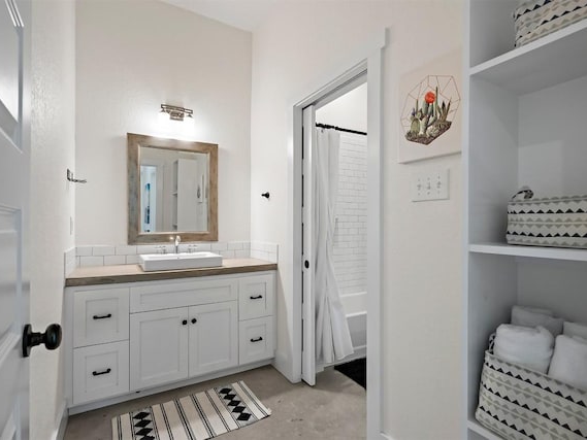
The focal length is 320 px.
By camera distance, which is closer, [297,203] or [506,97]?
[506,97]

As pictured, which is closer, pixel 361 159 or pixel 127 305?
pixel 127 305

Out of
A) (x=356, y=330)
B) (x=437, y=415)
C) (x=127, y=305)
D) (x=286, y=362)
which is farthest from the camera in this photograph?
(x=356, y=330)

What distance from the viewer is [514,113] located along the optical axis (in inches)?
41.2

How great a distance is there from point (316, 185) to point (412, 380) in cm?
148

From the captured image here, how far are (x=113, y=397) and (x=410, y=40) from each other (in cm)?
267

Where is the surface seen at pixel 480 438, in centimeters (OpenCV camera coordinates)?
(54, 63, 95)

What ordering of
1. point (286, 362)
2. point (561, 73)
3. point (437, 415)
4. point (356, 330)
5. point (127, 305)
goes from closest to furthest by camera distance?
point (561, 73), point (437, 415), point (127, 305), point (286, 362), point (356, 330)

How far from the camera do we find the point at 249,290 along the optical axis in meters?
2.51

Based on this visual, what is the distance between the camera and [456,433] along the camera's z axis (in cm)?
130

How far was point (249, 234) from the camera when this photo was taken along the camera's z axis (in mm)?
3106

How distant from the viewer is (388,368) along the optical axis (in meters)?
1.62

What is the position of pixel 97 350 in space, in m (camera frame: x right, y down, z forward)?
(-1.23, 0.82, 1.98)

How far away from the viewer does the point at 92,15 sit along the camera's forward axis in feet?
7.98

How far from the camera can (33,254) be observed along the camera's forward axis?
1.11 meters

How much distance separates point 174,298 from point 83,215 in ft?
3.21

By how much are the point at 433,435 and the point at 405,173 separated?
45.3 inches

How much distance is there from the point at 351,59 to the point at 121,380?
243 cm

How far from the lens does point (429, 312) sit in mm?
1419

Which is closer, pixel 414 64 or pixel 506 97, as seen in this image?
pixel 506 97

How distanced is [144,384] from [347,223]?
2.23 meters

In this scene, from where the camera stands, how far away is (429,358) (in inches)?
55.8

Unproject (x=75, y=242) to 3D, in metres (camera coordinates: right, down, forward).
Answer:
(-1.63, 0.17, 2.36)
